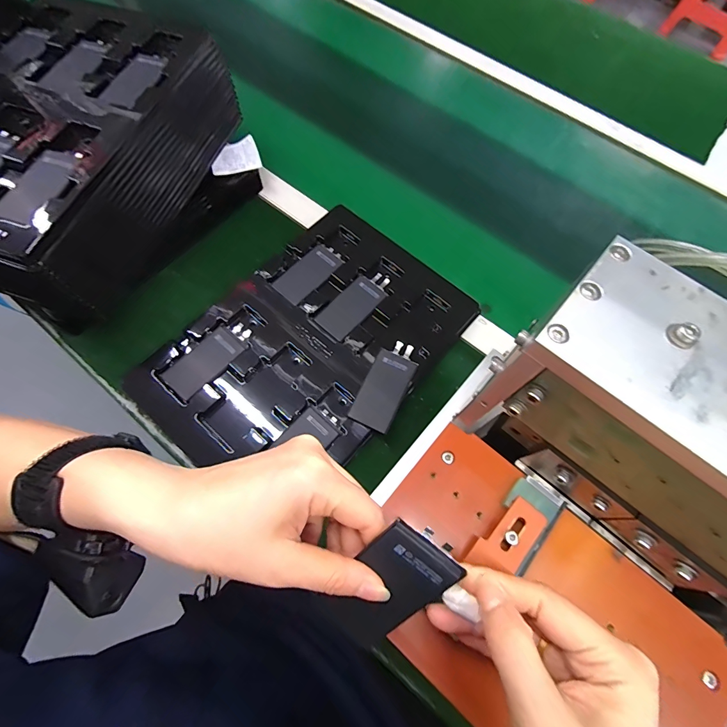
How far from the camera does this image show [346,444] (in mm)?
373

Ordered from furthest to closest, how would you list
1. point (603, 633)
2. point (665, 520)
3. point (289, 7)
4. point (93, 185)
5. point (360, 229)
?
1. point (289, 7)
2. point (360, 229)
3. point (93, 185)
4. point (665, 520)
5. point (603, 633)

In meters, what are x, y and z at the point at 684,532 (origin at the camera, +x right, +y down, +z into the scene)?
(0.163, 0.085, 0.192)

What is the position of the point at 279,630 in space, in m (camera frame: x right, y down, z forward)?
(-0.086, 0.275, 0.391)

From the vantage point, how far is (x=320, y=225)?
1.577 feet

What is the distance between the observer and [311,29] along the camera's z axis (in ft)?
2.893

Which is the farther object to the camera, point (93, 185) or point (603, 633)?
point (93, 185)

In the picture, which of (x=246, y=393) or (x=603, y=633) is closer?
(x=603, y=633)

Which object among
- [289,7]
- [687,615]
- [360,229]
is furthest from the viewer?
[289,7]

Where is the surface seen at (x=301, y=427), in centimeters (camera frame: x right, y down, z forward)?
(-6.3, 6.4, 38.3)

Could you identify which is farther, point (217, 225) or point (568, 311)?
point (217, 225)

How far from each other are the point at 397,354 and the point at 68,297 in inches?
15.45

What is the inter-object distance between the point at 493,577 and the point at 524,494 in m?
0.089

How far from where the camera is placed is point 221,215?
501mm

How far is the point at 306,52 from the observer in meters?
0.765

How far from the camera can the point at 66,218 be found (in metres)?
0.320

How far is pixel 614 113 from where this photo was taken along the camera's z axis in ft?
2.311

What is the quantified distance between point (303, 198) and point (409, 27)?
21.02 inches

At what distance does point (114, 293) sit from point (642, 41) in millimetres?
1057

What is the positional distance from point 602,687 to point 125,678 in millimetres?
258

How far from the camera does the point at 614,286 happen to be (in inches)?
6.95

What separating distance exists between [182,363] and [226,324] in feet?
0.206

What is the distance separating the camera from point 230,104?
1.543ft
